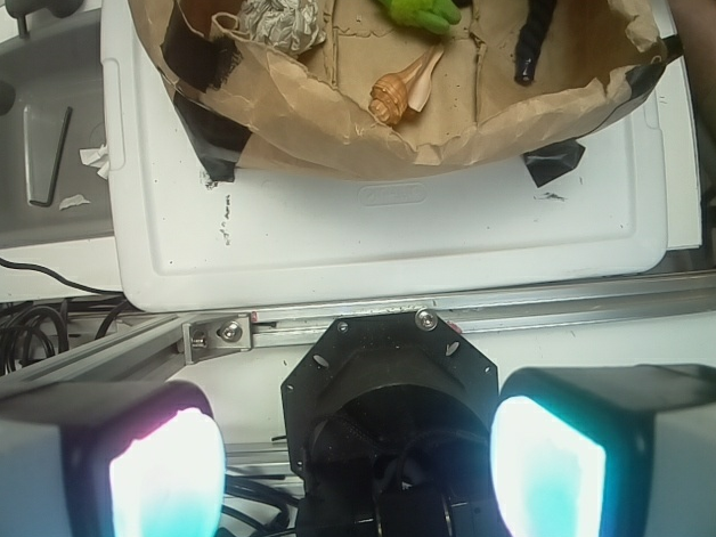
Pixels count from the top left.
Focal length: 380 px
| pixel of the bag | (x=336, y=135) |
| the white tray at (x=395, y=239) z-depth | 28.8 centimeters |
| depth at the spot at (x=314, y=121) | 15.3 centimeters |
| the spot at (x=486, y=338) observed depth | 29.2 centimeters |
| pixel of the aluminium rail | (x=303, y=332) |
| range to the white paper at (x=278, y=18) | 23.2 centimeters |
